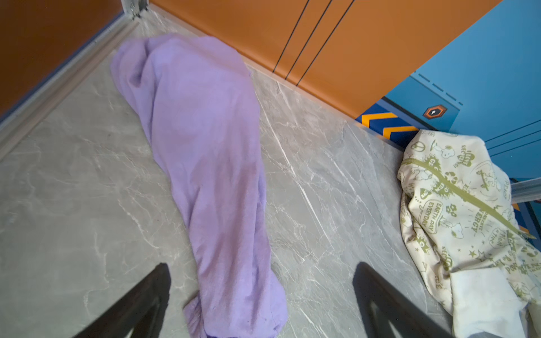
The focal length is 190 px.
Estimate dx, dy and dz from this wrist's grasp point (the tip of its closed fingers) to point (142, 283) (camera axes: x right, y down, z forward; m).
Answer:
(-0.048, -0.007, -0.018)

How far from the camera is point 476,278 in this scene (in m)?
0.372

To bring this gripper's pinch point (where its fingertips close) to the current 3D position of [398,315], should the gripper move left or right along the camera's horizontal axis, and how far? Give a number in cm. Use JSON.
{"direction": "right", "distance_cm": 4.9}

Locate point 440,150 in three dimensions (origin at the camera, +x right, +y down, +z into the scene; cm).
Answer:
(44.9, -3.6, 48.3)

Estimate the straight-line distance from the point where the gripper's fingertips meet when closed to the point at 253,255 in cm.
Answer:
18.1

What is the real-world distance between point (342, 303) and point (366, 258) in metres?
0.099

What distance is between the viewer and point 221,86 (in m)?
0.333

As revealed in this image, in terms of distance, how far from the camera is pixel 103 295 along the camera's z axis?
0.223 metres

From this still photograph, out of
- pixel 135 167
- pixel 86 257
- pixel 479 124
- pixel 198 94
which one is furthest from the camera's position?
pixel 479 124

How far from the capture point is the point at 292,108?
1.489 ft

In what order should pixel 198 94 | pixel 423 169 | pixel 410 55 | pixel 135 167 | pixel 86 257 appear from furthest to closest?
pixel 423 169, pixel 410 55, pixel 198 94, pixel 135 167, pixel 86 257

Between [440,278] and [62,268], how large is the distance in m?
0.625

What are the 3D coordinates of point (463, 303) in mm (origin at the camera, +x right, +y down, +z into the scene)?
(388, 249, 368)

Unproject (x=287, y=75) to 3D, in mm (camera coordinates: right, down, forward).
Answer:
(62, -227, 507)

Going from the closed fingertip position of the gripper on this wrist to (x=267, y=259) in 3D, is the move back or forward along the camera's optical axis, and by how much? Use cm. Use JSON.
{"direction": "forward", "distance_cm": 16.9}

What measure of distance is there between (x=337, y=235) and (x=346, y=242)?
0.072ft

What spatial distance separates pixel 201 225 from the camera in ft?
0.880

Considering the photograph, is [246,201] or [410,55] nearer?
[246,201]

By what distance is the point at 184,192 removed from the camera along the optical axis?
11.17 inches

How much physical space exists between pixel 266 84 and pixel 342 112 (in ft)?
0.735

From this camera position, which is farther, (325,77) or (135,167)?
(325,77)

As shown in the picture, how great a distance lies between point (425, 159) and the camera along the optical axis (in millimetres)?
475

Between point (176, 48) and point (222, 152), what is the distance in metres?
0.184

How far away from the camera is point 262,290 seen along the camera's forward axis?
24.4 centimetres

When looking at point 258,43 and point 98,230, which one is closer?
point 98,230

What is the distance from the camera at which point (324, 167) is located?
1.393ft

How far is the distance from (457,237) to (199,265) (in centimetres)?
52.3
